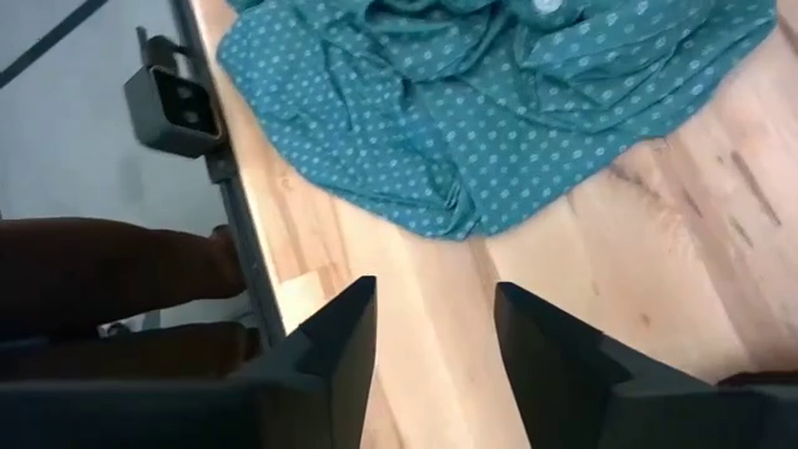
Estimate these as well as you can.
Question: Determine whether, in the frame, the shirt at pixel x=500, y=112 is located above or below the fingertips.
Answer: Above.

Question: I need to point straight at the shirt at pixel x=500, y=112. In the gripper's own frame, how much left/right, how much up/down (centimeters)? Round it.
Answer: Right by 4 cm, up by 4 cm.

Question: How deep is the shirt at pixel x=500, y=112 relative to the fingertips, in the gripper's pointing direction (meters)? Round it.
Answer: 0.12 m.

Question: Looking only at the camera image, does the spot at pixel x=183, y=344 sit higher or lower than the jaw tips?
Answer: Lower.

